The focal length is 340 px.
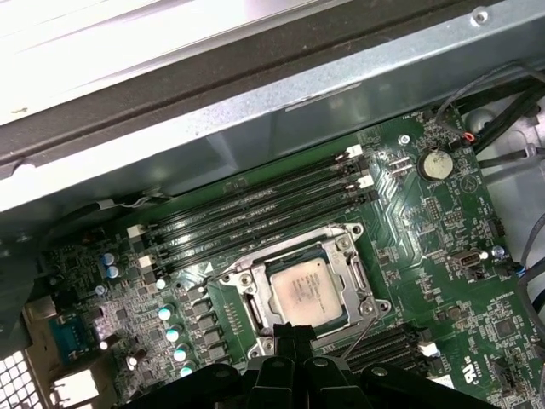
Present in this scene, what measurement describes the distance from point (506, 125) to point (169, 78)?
25.1 centimetres

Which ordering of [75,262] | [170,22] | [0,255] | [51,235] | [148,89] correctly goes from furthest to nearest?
[170,22], [75,262], [51,235], [0,255], [148,89]

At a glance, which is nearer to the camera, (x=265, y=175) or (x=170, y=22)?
(x=265, y=175)

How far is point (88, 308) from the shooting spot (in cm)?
22.6

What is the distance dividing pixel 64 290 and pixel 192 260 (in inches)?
3.29

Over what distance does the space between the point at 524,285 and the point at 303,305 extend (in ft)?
0.471

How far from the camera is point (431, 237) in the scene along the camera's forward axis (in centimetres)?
23.1

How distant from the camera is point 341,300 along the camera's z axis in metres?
0.223

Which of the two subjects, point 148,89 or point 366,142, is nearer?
point 148,89

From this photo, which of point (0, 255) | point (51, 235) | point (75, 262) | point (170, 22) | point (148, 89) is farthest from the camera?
point (170, 22)

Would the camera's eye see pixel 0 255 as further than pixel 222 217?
No

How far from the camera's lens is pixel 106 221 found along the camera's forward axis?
0.753 feet

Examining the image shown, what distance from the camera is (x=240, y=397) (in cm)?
9.7

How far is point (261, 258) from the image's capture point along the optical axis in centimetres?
22.6

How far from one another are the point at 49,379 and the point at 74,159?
0.609 feet

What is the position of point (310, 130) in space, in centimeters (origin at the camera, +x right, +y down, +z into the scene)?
(2.1, -4.3, 18.4)

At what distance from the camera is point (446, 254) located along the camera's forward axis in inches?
9.09

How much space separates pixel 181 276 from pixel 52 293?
79mm

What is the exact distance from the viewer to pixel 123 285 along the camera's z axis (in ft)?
0.741

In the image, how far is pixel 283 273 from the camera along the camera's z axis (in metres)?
0.220

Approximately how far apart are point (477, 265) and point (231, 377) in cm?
20.3

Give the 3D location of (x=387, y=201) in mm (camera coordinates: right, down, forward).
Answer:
(79, -5, 230)

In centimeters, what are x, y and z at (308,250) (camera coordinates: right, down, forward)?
(2.4, 2.8, 22.5)
